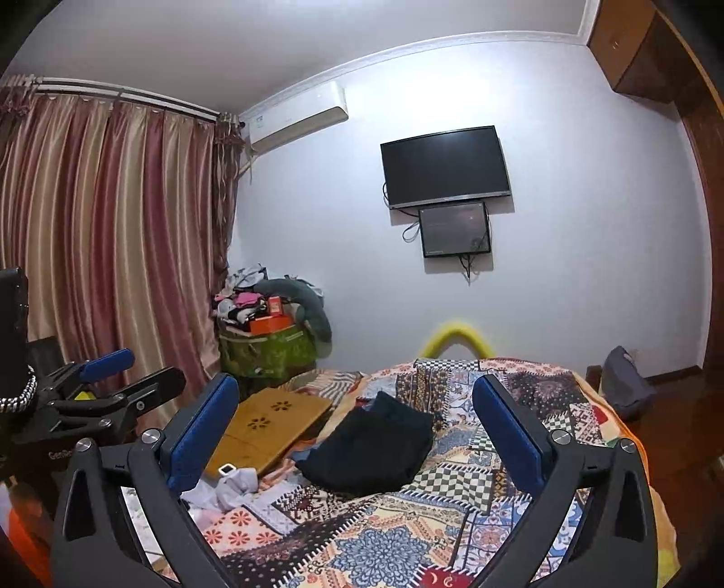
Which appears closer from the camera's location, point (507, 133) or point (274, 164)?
point (507, 133)

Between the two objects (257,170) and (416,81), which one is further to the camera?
(257,170)

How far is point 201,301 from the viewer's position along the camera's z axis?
5.908ft

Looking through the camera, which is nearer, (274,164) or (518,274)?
(518,274)

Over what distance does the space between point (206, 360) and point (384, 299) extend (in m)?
1.287

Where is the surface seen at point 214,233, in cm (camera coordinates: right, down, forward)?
(-109.8, -52.8, 197.1)

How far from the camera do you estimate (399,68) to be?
144.3cm

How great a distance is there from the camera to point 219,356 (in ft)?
5.948

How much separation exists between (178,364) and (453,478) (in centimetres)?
168.3

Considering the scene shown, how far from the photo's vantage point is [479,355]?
1557mm

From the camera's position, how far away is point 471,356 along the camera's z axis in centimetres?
158.4

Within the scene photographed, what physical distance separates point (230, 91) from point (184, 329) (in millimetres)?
1876

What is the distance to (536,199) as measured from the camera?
128.3 cm

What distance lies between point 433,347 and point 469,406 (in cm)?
93.3

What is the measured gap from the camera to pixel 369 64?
1515 mm

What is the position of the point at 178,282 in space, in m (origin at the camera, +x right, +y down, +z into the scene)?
(-1.150, -0.120, 1.588)

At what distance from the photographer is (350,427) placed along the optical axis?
2.090ft

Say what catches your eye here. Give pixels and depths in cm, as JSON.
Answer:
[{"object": "wooden lap desk", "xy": [271, 425], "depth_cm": 83.1}, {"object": "pants", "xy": [371, 448], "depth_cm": 57.8}]
